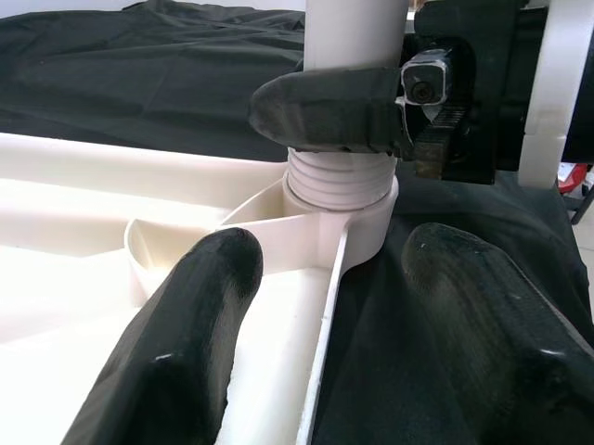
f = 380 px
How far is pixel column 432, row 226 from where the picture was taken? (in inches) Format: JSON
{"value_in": 3.7}
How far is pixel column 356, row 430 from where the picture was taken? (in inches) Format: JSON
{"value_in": 4.9}
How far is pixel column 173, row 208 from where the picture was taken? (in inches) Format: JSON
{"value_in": 7.7}
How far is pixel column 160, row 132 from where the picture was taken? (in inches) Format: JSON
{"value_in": 10.8}
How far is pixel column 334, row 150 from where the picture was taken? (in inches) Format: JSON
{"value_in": 5.2}
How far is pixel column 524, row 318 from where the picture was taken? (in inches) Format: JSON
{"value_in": 2.4}
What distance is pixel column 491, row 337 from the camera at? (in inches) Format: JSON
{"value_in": 2.4}
